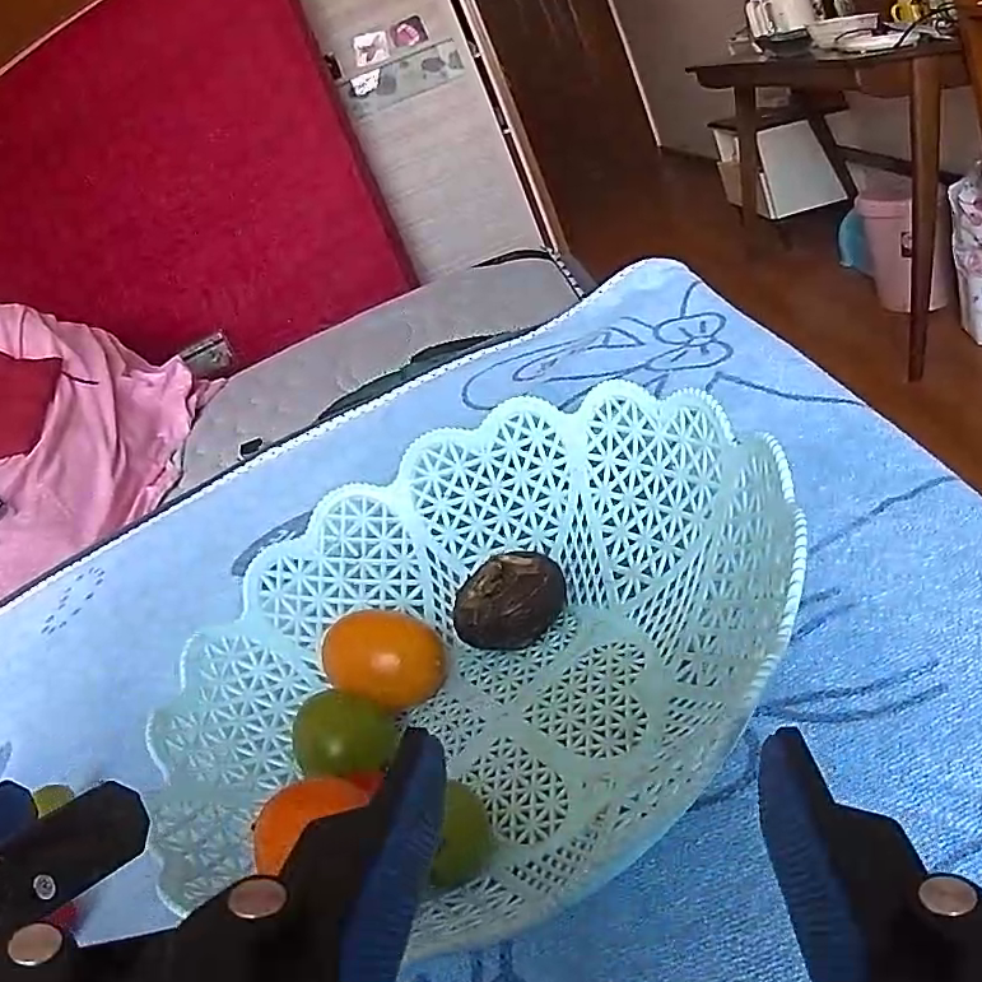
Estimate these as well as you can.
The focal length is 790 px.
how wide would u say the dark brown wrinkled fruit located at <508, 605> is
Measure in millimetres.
38 mm

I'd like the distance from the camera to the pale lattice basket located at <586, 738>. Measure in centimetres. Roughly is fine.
23 cm

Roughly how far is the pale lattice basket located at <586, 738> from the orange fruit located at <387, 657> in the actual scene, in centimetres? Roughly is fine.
7 cm

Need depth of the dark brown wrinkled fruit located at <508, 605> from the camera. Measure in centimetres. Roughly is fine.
26 cm

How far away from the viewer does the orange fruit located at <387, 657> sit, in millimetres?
252 mm

